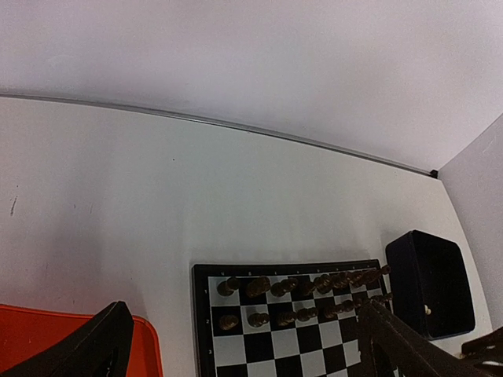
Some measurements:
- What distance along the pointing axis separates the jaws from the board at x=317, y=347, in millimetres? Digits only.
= 95
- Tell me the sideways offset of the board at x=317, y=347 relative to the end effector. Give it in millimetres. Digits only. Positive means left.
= -84
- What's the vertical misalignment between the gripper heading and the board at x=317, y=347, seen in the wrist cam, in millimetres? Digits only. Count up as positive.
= -194
